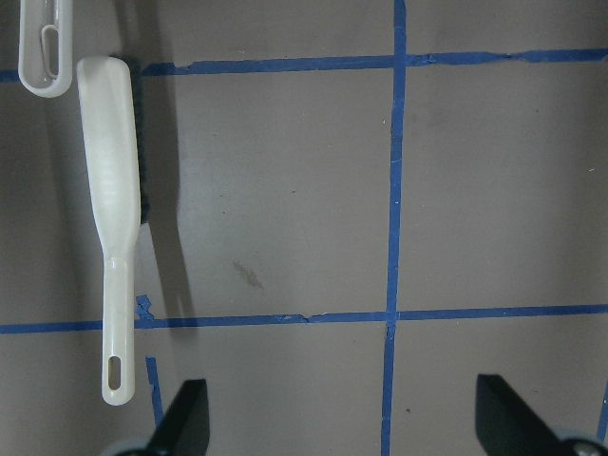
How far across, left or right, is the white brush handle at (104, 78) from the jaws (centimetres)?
16.0 cm left
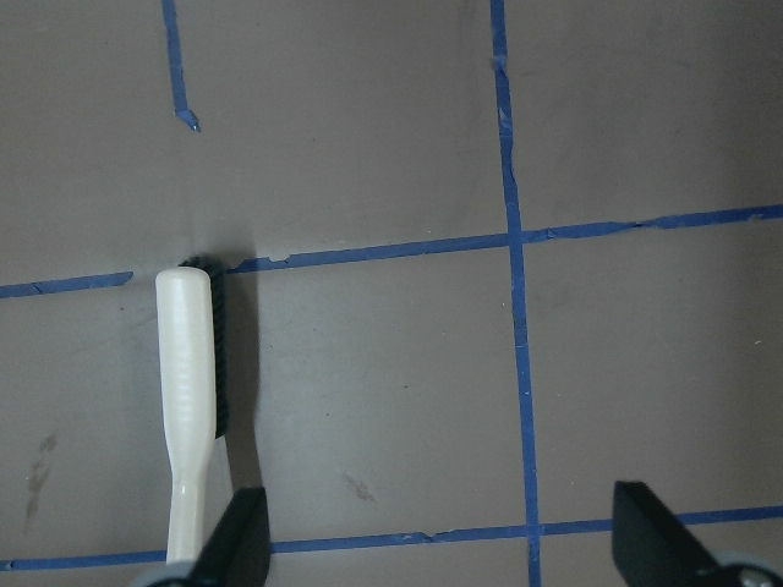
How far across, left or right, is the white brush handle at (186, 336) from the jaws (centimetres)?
15.9 cm left
